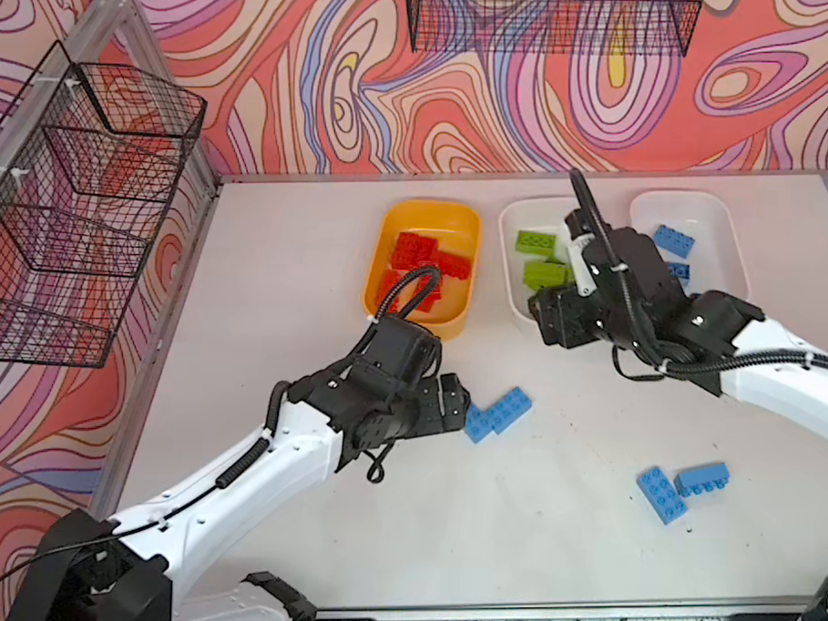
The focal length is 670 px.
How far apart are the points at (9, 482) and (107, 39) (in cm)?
57.0
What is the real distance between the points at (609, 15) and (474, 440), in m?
0.679
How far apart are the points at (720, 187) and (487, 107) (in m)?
0.464
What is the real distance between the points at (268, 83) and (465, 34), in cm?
34.8
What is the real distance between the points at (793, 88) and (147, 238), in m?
1.026
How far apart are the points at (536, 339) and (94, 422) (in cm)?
63.3
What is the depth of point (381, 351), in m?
0.663
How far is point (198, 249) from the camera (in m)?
1.185
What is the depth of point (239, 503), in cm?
48.4
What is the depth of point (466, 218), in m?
1.114
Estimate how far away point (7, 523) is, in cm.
75.8
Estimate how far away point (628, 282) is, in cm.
60.4
